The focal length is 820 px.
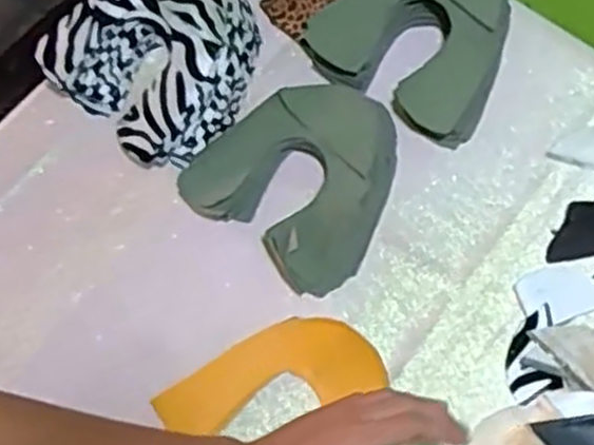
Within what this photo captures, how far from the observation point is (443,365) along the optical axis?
2.189 ft

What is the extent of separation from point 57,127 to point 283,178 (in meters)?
0.212

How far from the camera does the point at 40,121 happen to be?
2.458ft

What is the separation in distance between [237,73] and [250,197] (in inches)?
4.70

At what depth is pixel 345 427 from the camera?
0.524m

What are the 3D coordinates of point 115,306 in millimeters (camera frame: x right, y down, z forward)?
(-154, 71, 702)

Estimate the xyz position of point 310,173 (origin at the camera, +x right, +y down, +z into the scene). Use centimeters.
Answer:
(1.3, -4.6, 75.6)

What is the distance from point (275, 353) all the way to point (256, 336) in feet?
0.069

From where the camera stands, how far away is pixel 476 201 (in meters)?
0.718

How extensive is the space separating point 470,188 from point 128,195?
306mm

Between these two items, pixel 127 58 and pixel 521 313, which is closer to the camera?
pixel 521 313

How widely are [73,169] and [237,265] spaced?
6.94 inches

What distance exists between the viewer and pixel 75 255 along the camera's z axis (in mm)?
719

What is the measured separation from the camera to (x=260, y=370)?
0.668m

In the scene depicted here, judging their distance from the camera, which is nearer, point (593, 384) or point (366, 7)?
point (593, 384)

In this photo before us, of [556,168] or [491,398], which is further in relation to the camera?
[556,168]

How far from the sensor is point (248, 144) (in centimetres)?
71.1

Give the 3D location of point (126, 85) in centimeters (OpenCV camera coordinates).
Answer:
(-15.8, -12.6, 75.4)

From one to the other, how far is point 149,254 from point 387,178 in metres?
0.218

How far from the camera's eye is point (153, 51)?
0.769 m

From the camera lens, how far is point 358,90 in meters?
0.741
